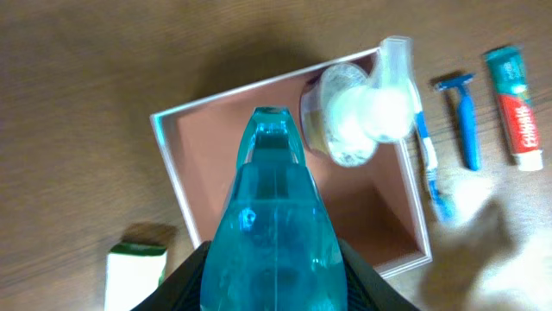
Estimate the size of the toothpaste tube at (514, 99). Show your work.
True size ~ 15.0 cm
Edge pixels: (501, 48), (534, 170)
Apparent size = sqrt((534 - 501)**2 + (170 - 48)**2) = 126 px
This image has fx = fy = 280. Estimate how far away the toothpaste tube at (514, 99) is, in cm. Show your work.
Depth = focal length * true size / apparent size = 280 * 15.0 / 126 = 33.3 cm
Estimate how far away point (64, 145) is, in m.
0.306
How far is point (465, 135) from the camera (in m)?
0.327
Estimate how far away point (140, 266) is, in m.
0.301
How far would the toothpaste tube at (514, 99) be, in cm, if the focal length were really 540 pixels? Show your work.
Depth = focal length * true size / apparent size = 540 * 15.0 / 126 = 64.3 cm
